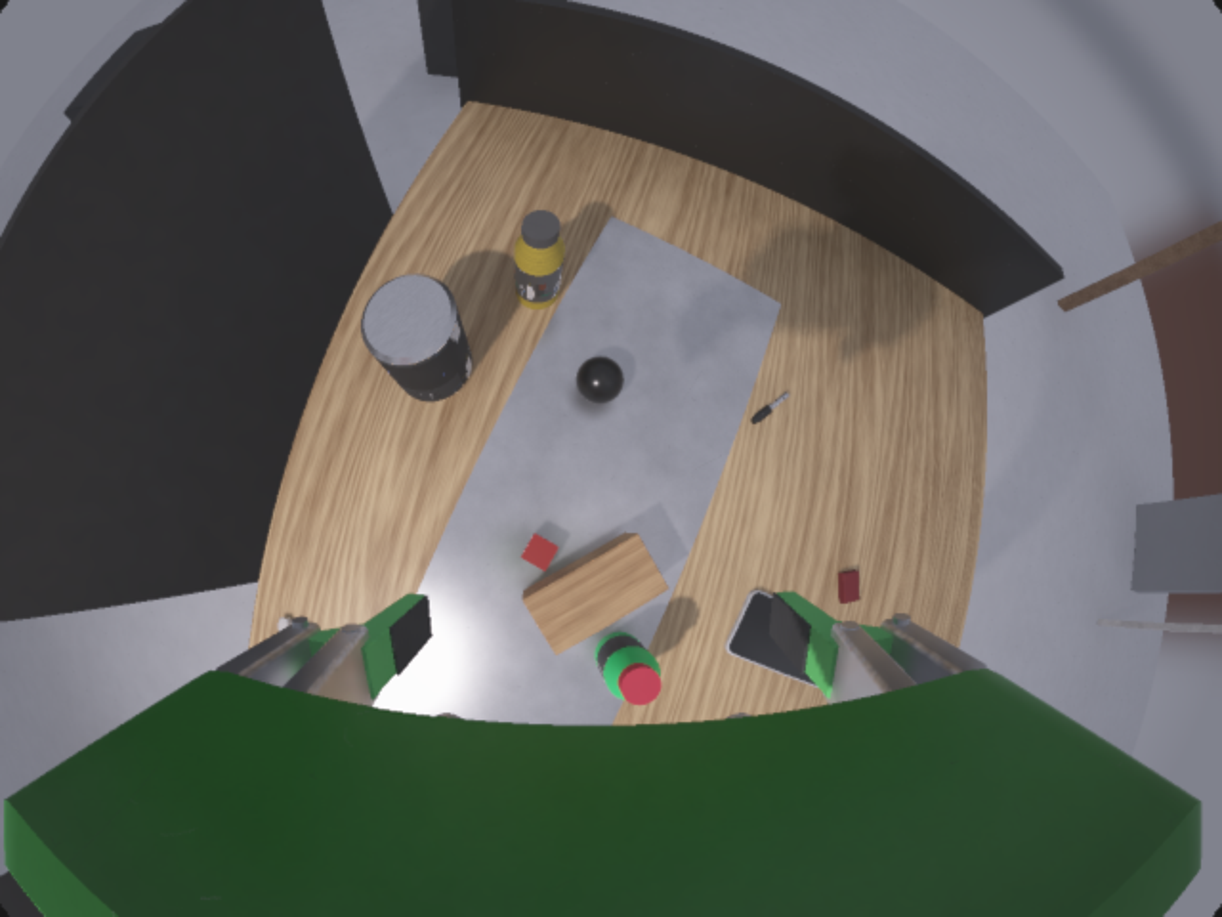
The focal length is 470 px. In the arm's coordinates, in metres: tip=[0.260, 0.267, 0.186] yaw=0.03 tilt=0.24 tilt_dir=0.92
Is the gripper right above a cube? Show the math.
Cube: at (539, 553)
Where the gripper would land: (554, 556)
Offset right in the picture ≈ -0.013 m
Offset up in the picture ≈ 0.004 m
Picture right, in the arm's axes = (cos(yaw), sin(yaw)) = (cos(0.03), sin(0.03)) = (1.000, 0.030)
Picture up, in the arm's axes = (-sin(yaw), cos(yaw)) = (-0.030, 1.000)
Move = offset right * picture right + offset up * picture up = -0.013 * (1.000, 0.030) + 0.004 * (-0.030, 1.000) = (-0.013, 0.004) m
New position = tip + move = (0.260, 0.267) + (-0.013, 0.004) = (0.247, 0.271) m
Length of the move = sqrt((-0.013)^2 + 0.004^2) = 0.014 m
Lined up (within 0.02 m)? 0.014 < 0.02, so yes
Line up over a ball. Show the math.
Ball: at (600, 379)
Where the gripper would land: (554, 556)
Offset right in the picture ≈ 0.036 m
Offset up in the picture ≈ 0.148 m
Picture right, in the arm's axes = (cos(yaw), sin(yaw)) = (cos(0.03), sin(0.03)) = (1.000, 0.030)
Picture up, in the arm's axes = (-sin(yaw), cos(yaw)) = (-0.030, 1.000)
Move = offset right * picture right + offset up * picture up = 0.036 * (1.000, 0.030) + 0.148 * (-0.030, 1.000) = (0.032, 0.149) m
New position = tip + move = (0.260, 0.267) + (0.032, 0.149) = (0.292, 0.416) m
Length of the move = sqrt(0.032^2 + 0.149^2) = 0.152 m
Lined up before moving (within 0.02 m)? 0.152 >= 0.02, so no
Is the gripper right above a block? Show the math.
Block: at (594, 591)
Where the gripper would land: (554, 556)
Offset right in the picture ≈ 0.028 m
Offset up in the picture ≈ -0.024 m
Picture right, in the arm's axes = (cos(yaw), sin(yaw)) = (cos(0.03), sin(0.03)) = (1.000, 0.030)
Picture up, in the arm's axes = (-sin(yaw), cos(yaw)) = (-0.030, 1.000)
Move = offset right * picture right + offset up * picture up = 0.028 * (1.000, 0.030) + (-0.024) * (-0.030, 1.000) = (0.029, -0.023) m
New position = tip + move = (0.260, 0.267) + (0.029, -0.023) = (0.289, 0.244) m
Length of the move = sqrt(0.029^2 + (-0.023)^2) = 0.037 m
Lined up (within 0.02 m)? 0.037 >= 0.02, so no
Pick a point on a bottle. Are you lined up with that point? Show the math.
Bottle: at (629, 669)
Where the gripper would land: (554, 556)
Offset right in the picture ≈ 0.049 m
Offset up in the picture ≈ -0.079 m
Picture right, in the arm's axes = (cos(yaw), sin(yaw)) = (cos(0.03), sin(0.03)) = (1.000, 0.030)
Picture up, in the arm's axes = (-sin(yaw), cos(yaw)) = (-0.030, 1.000)
Move = offset right * picture right + offset up * picture up = 0.049 * (1.000, 0.030) + (-0.079) * (-0.030, 1.000) = (0.051, -0.078) m
New position = tip + move = (0.260, 0.267) + (0.051, -0.078) = (0.311, 0.189) m
Length of the move = sqrt(0.051^2 + (-0.078)^2) = 0.093 m
Lined up (within 0.02 m)? 0.093 >= 0.02, so no
